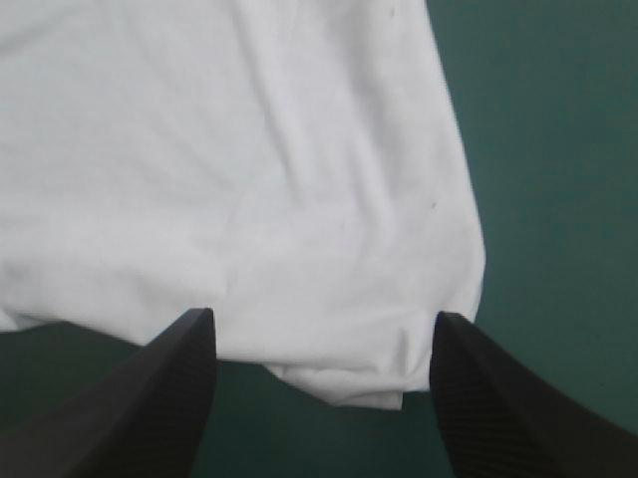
Along the tool axis, the fabric @ (249, 159) sits beyond the tool tip by 7.5 inches.
Relative to the jaws, the side-to-side position of the fabric @ (249, 159) is 1.7 inches to the left.
